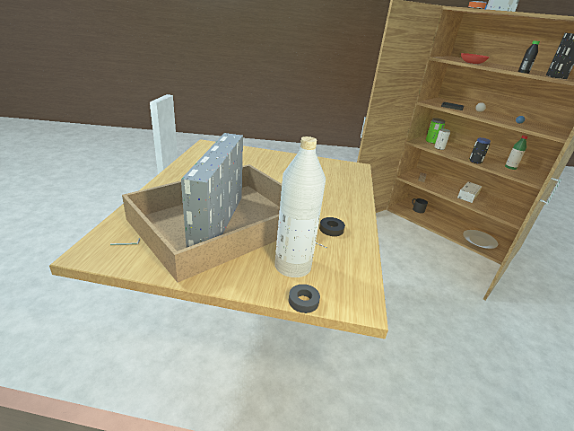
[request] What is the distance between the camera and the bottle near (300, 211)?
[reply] 2 feet
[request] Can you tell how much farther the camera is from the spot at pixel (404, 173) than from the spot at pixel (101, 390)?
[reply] 4 feet
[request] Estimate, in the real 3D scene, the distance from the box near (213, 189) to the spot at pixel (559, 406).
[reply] 5 feet
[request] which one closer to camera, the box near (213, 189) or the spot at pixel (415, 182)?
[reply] the box near (213, 189)
